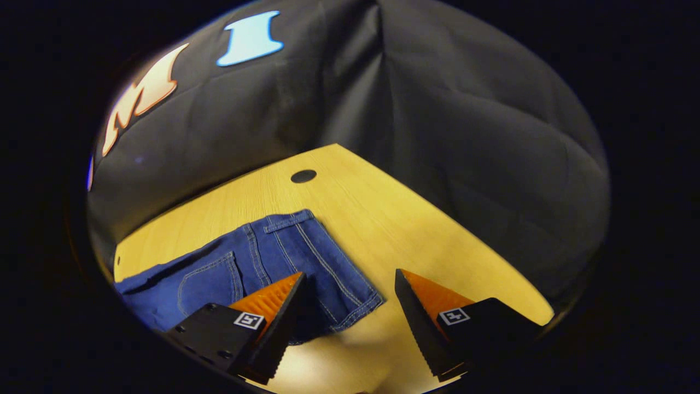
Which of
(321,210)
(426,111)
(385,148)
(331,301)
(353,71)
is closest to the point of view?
(331,301)

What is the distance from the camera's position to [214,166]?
311 mm

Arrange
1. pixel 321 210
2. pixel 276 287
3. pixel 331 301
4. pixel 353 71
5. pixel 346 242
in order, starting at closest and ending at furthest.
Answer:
pixel 276 287, pixel 331 301, pixel 346 242, pixel 321 210, pixel 353 71

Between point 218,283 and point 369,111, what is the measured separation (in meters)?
0.596

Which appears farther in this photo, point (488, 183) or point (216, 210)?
point (488, 183)

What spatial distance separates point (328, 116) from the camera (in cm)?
42.4

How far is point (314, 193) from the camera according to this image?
304 millimetres

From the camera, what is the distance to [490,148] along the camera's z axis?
0.376 meters

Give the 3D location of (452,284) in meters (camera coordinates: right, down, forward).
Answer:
(0.111, 0.104, 0.146)

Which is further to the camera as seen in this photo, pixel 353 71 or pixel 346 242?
pixel 353 71

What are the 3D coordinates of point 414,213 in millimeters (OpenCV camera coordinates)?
(93, 21, 242)

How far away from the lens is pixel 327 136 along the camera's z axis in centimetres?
46.4

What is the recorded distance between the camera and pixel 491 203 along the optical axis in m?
0.442

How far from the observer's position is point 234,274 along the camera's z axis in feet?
0.543

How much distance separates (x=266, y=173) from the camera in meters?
0.390

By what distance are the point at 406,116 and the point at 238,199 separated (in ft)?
1.895

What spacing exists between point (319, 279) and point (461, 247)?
0.586 feet

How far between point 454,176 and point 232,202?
25.38 inches

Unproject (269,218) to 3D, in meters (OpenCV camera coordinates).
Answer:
(-0.123, 0.030, 0.242)

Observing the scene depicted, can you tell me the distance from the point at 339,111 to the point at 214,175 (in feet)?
1.270

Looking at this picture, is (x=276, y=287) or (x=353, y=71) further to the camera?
(x=353, y=71)

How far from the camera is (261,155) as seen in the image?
0.373 meters

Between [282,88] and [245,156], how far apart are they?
202mm
